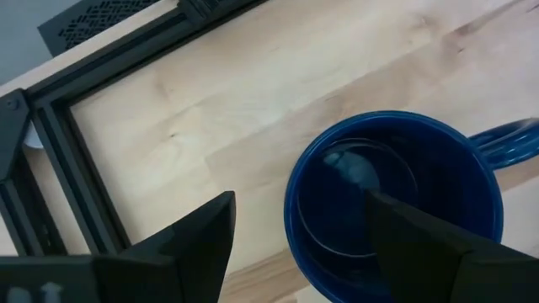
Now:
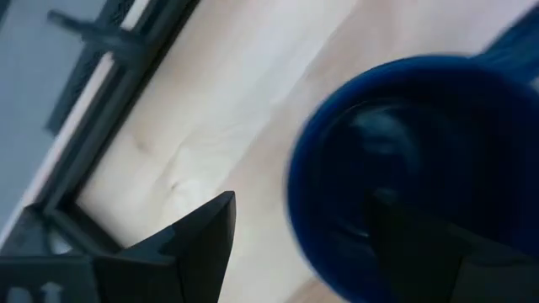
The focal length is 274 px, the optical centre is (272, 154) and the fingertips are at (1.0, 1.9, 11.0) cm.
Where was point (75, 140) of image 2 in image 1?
[98, 56]
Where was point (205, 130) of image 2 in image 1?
[224, 101]
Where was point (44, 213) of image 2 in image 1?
[34, 103]
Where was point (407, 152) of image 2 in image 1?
[372, 188]
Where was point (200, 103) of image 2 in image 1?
[231, 77]
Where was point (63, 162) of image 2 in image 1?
[75, 69]
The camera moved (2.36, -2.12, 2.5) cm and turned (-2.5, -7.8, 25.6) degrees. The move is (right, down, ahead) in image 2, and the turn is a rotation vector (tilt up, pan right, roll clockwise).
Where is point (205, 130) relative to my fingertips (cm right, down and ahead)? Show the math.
Match in image 1: (224, 101)
Lens distortion: small
With the camera's turn undone = (224, 101) rotated by (2.5, 7.8, -25.6) degrees = (240, 108)
Shift in x = 240 - 205 = 35 px
Pixels from centre = 240 - 272 = -32 px
Depth = (focal length * move right - pixels from centre * move ahead) / shift = (274 * 2.36 - (-32) * 2.5) / 35 = (646.64 - (-80)) / 35 = 726.64 / 35 = 20.8 cm
Right of the camera = (x - centre x) * depth / focal length = (205 - 272) * 20.8 / 274 = -5.1 cm
Down from the camera = (y - centre y) * depth / focal length = (130 - 154) * 20.8 / 274 = -1.8 cm
Offset = (right, down, depth) - fingertips = (-5.1, -1.8, 20.8) - (1.0, 1.9, 11.0) = (-6.1, -3.7, 9.8) cm
Between the fingers? no
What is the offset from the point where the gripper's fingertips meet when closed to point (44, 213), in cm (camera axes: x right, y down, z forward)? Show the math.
Match in image 1: (34, 103)
Lens distortion: small
With the camera's turn undone = (34, 103) rotated by (2.5, 7.8, -25.6) degrees = (91, 187)
Shift in x = 91 - 44 = 47 px
Pixels from centre = 91 - 272 = -181 px
Depth = (focal length * move right - pixels from centre * move ahead) / shift = (274 * 2.36 - (-181) * 2.5) / 47 = (646.64 - (-452.5)) / 47 = 1099.14 / 47 = 23.4 cm
Right of the camera: about -19.8 cm
Down from the camera: about 5.1 cm
Offset = (right, down, depth) - fingertips = (-19.8, 5.1, 23.4) - (1.0, 1.9, 11.0) = (-20.8, 3.2, 12.4) cm
Between the fingers? no
